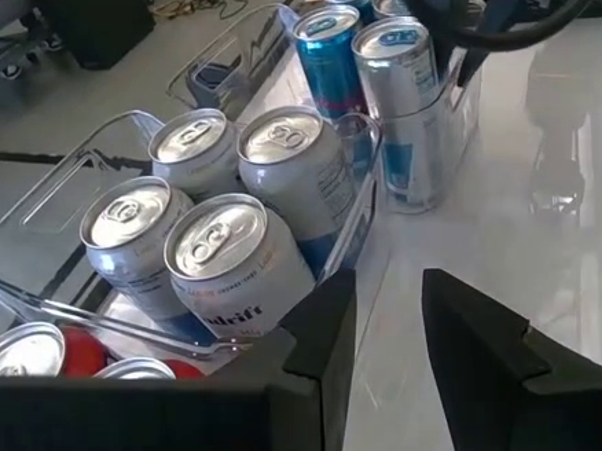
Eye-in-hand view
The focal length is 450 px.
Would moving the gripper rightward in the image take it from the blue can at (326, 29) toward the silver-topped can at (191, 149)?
no
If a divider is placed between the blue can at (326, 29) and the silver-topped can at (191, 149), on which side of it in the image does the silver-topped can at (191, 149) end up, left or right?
left
